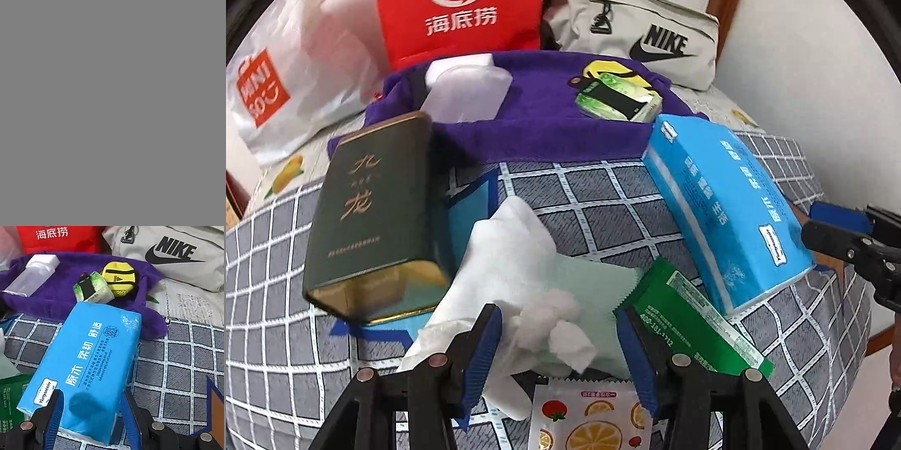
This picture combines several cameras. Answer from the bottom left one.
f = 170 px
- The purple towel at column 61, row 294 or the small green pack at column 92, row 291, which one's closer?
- I'd say the small green pack.
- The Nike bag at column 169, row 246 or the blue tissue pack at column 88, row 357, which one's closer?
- I'd say the blue tissue pack.
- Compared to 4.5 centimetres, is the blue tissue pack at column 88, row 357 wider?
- yes
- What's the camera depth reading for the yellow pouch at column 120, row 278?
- Looks like 29.8 centimetres.
